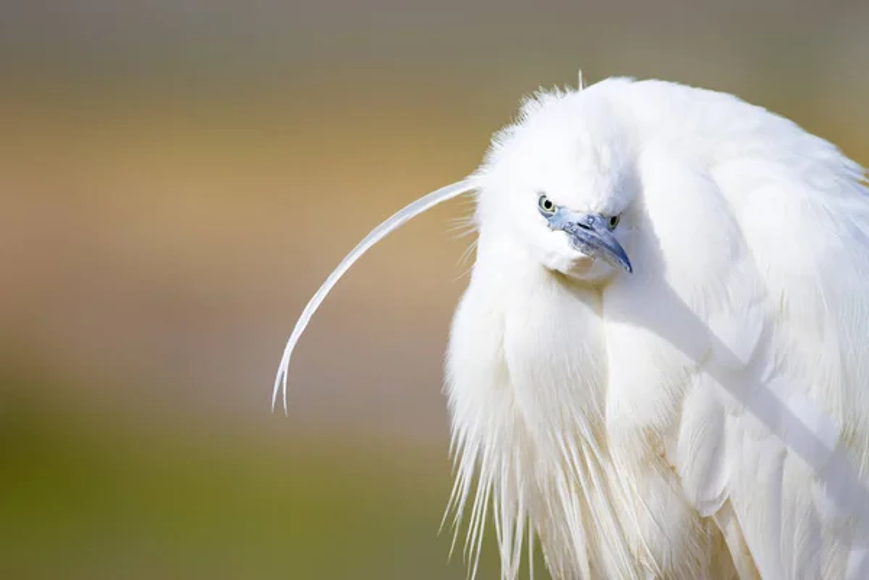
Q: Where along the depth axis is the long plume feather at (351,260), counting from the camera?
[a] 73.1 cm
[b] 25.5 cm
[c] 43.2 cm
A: a
